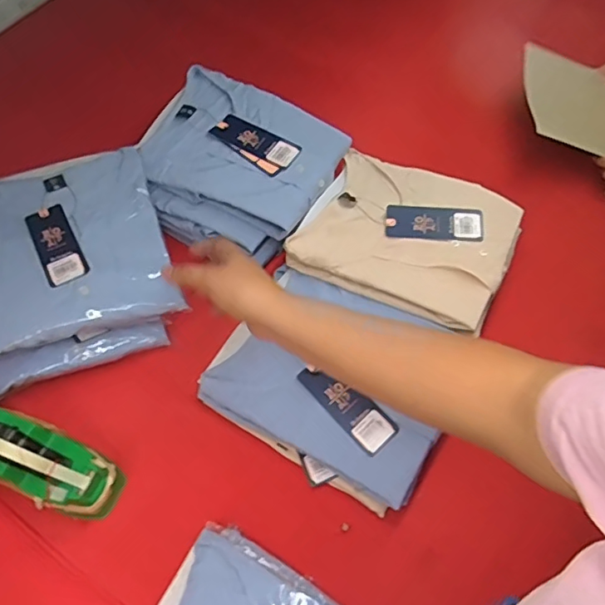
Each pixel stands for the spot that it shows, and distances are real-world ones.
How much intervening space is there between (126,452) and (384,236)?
1.323 feet

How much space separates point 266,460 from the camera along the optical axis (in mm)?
617

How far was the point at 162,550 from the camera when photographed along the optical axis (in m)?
0.578

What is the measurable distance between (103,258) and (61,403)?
0.177 metres

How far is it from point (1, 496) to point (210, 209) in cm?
40.7

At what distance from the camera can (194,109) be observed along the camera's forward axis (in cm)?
76.0

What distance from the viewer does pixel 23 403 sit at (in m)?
0.617

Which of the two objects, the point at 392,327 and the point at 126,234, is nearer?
the point at 392,327

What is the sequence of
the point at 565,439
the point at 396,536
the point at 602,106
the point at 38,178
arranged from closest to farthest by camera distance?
1. the point at 565,439
2. the point at 396,536
3. the point at 38,178
4. the point at 602,106

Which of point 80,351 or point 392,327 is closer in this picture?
point 392,327

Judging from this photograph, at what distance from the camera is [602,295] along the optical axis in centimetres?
79.0

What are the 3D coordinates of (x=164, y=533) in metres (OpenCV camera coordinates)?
(-0.151, 0.252, 0.585)

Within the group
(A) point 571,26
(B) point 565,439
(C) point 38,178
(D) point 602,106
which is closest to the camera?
(B) point 565,439

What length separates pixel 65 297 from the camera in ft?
1.935

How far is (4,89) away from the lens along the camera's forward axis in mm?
860

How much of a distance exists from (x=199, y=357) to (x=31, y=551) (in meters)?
0.268

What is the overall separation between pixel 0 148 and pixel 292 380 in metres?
0.638

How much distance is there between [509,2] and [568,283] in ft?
2.226

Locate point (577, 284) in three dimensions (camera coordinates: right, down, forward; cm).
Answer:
(41.1, -2.7, 79.9)

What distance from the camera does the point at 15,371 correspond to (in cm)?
60.7

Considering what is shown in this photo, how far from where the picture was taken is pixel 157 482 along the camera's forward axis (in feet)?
1.982

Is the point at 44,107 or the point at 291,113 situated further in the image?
the point at 44,107

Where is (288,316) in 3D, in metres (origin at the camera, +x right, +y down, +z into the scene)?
(-0.012, 0.012, 0.484)
